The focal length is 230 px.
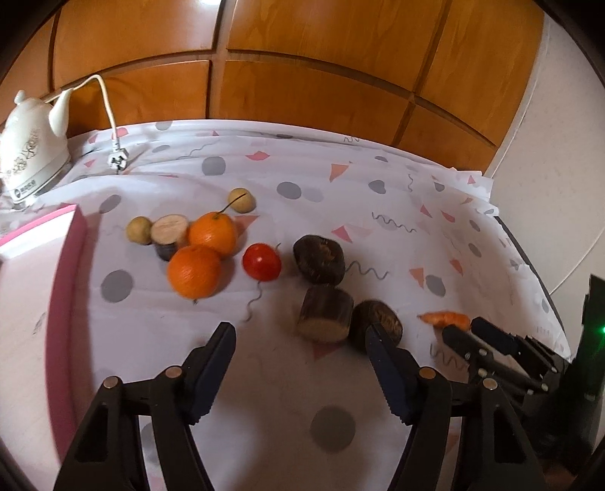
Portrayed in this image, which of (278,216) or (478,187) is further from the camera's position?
(478,187)

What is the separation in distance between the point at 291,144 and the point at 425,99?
319 millimetres

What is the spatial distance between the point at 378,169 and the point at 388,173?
19 mm

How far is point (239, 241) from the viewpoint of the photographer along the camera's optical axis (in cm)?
20.4

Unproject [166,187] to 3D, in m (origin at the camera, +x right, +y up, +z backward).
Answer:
(-0.148, 0.084, -0.219)

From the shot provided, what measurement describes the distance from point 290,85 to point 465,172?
456mm

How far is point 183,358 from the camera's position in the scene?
0.409 ft

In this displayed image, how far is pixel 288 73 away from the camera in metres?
0.30

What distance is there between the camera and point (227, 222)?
0.17m

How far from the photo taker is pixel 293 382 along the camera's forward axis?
13.3 centimetres

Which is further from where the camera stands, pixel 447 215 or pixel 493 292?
pixel 447 215

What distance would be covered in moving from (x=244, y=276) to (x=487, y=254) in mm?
393

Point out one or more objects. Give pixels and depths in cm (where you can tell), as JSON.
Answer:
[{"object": "pink-rimmed tray", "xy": [72, 264]}, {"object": "pale cut slice", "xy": [169, 230], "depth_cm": 16.2}, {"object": "white kettle", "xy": [32, 151]}, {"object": "tomato", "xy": [262, 261], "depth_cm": 16.8}, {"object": "dark round fruit", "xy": [378, 321]}]

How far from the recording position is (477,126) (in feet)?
1.28

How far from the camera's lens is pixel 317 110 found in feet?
1.19

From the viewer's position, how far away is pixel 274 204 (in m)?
0.25

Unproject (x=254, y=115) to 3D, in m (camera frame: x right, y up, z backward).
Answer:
(-0.082, 0.267, -0.351)

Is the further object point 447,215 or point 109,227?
point 447,215
